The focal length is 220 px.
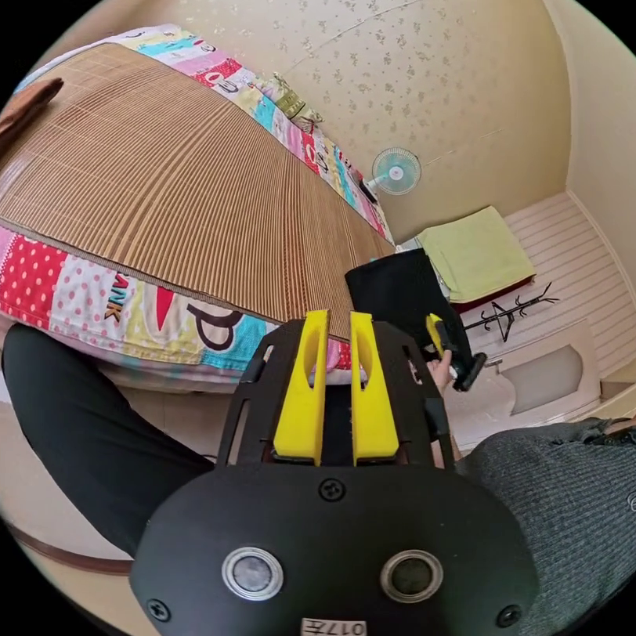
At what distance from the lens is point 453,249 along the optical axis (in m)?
2.20

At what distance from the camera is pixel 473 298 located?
2.02 meters

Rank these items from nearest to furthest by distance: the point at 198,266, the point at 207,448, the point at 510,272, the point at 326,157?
the point at 198,266 < the point at 207,448 < the point at 326,157 < the point at 510,272

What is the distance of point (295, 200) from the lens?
0.74 meters

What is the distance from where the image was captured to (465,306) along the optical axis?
2.23 metres

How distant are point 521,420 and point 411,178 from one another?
2.75 meters

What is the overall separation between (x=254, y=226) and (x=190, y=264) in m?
0.23

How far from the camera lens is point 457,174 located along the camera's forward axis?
67.11 inches

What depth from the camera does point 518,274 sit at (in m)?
1.76

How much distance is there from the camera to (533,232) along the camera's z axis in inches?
72.53

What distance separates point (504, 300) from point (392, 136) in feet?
7.00

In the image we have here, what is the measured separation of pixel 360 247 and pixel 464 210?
2139 millimetres

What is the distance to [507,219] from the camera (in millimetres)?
2096

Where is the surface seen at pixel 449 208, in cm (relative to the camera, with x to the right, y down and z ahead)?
(152.3, -130.5, 213.3)

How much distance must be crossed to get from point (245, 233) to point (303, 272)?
0.639 ft

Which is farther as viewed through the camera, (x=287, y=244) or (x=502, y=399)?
(x=502, y=399)

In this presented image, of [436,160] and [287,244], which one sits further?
[436,160]

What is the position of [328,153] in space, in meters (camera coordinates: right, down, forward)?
(0.048, -1.186, 1.338)

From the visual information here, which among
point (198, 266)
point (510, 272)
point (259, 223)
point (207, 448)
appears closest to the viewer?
point (198, 266)

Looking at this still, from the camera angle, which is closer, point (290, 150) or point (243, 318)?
point (243, 318)

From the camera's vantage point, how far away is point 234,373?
0.39 meters

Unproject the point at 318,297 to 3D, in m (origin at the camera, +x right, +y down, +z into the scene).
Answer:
(0.001, -0.057, 0.616)

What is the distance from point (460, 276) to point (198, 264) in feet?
8.31
